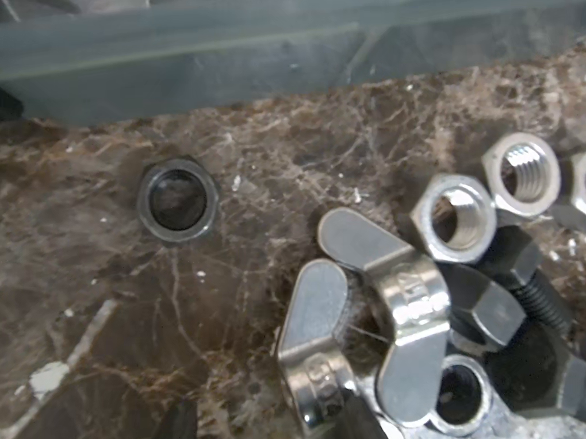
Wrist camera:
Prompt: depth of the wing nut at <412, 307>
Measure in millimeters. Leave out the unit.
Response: 103

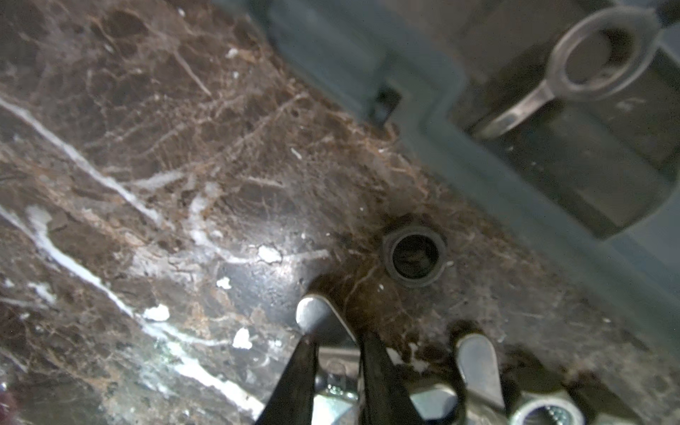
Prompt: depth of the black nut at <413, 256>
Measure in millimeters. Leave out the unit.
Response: 84

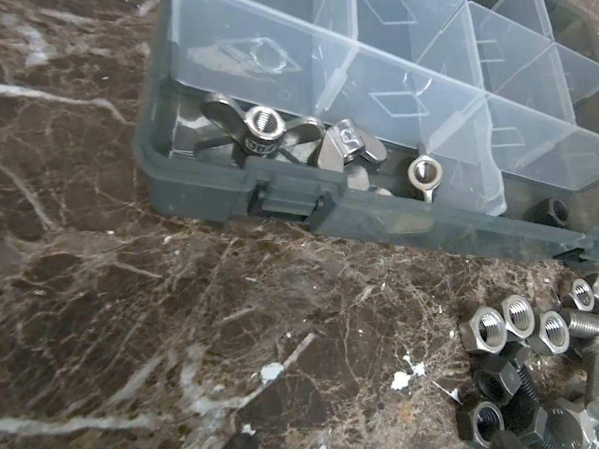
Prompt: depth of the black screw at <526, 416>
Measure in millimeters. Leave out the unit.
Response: 181

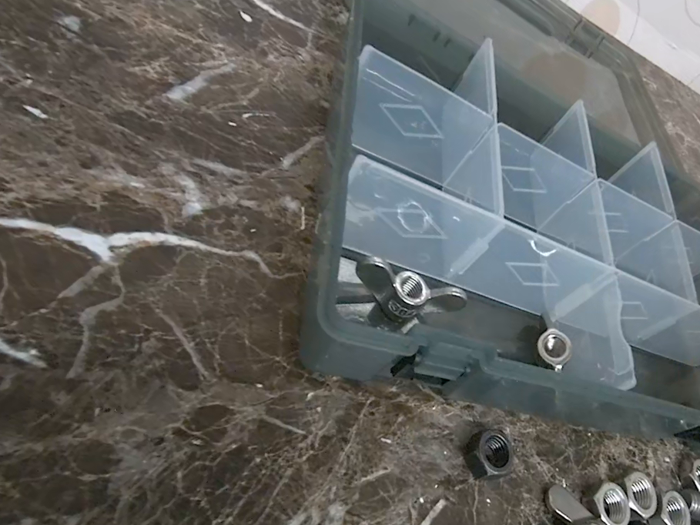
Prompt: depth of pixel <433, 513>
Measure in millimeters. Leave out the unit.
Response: 216

